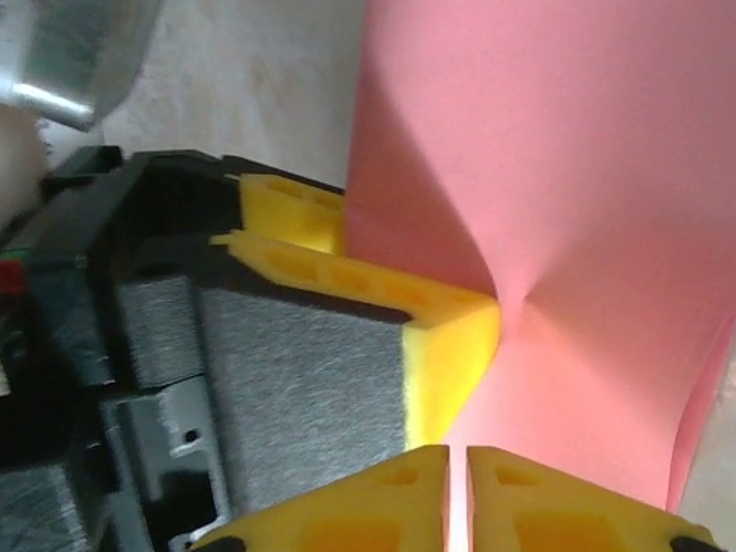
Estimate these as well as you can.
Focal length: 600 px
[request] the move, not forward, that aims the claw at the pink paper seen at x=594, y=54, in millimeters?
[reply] Right: 26 millimetres / up: 56 millimetres.
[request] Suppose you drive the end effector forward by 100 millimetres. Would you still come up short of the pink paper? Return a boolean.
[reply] False
